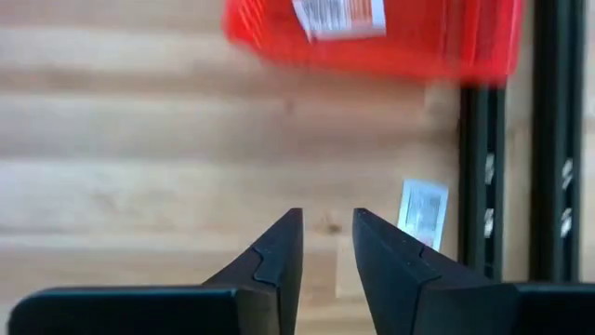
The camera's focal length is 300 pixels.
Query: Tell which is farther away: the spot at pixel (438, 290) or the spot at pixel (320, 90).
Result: the spot at pixel (320, 90)
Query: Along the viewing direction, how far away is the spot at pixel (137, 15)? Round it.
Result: 21 centimeters
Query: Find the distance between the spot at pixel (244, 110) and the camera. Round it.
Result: 22 centimeters
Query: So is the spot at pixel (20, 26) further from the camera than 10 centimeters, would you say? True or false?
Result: true
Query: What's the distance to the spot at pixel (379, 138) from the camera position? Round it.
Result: 22 centimeters
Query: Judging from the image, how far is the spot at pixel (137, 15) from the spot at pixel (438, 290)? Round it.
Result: 25 centimeters
